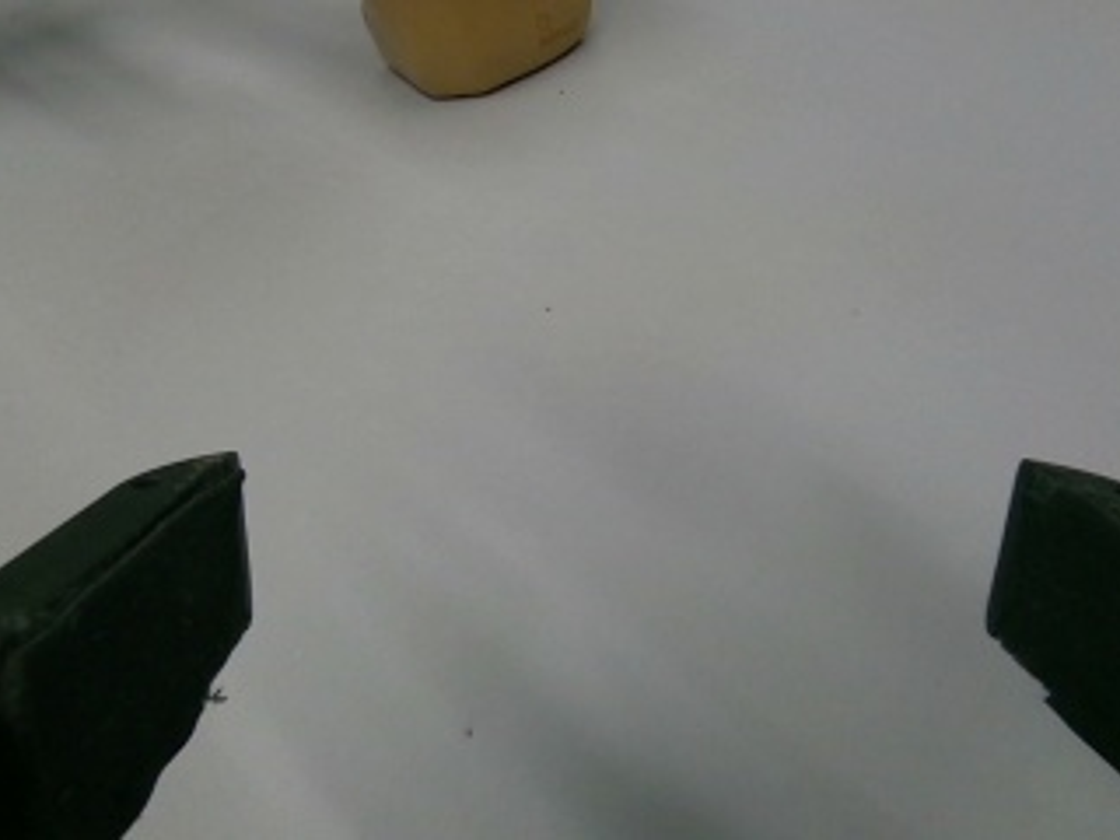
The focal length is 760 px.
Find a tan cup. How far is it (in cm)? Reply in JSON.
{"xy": [463, 43], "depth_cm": 26.3}
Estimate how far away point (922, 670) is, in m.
0.13
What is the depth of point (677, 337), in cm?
19.1
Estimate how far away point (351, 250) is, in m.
0.23
